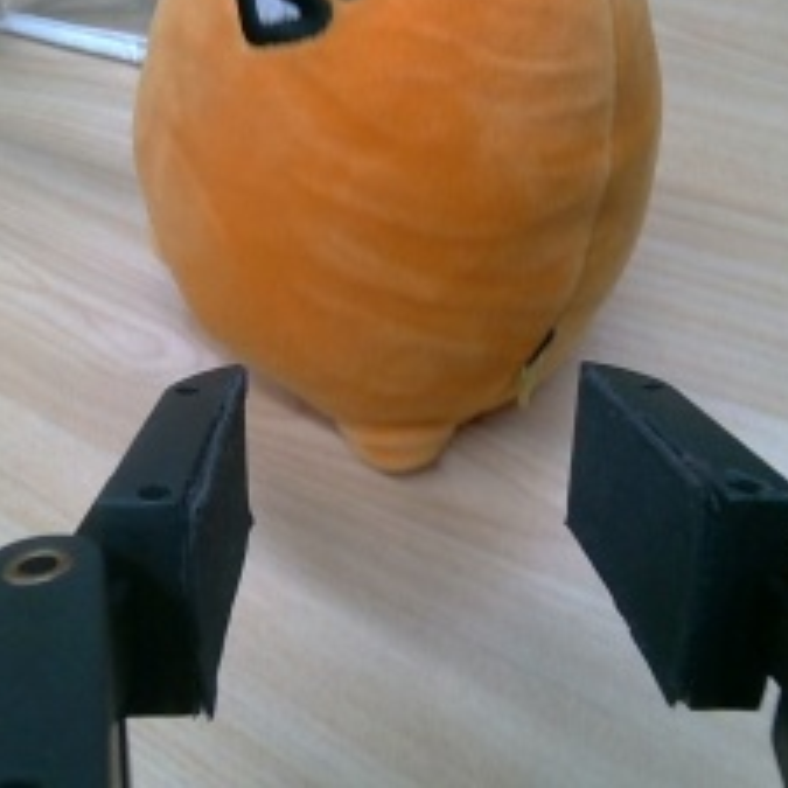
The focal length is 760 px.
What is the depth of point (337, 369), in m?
0.166
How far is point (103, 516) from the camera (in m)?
0.072
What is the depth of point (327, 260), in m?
0.151
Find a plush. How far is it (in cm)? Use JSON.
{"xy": [401, 96], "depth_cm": 13.2}
